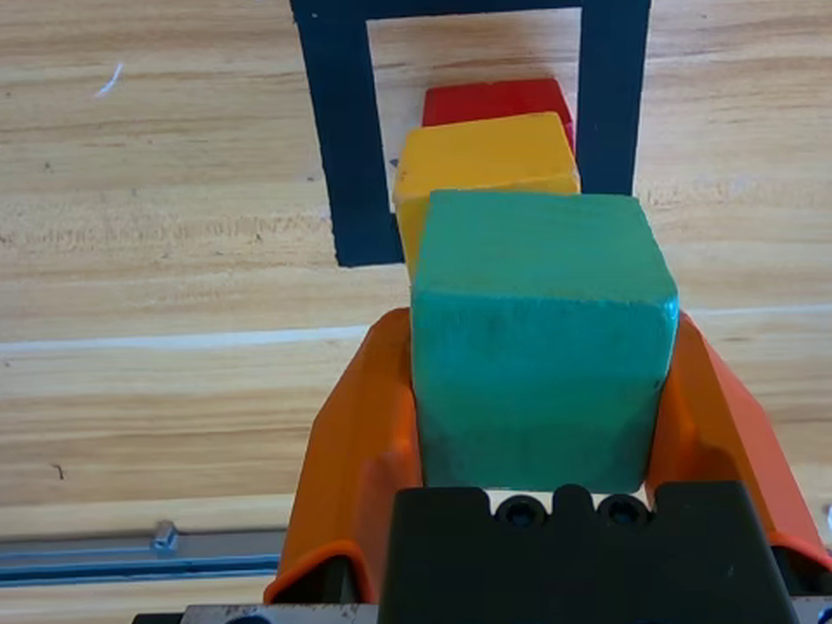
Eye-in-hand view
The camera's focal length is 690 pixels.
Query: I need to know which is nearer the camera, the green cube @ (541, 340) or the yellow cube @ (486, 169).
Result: The green cube
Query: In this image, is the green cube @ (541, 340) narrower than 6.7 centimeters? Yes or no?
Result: Yes
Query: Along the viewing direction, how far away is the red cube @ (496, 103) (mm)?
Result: 192 millimeters
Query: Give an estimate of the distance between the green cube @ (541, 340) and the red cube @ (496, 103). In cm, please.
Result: 10.5 centimeters
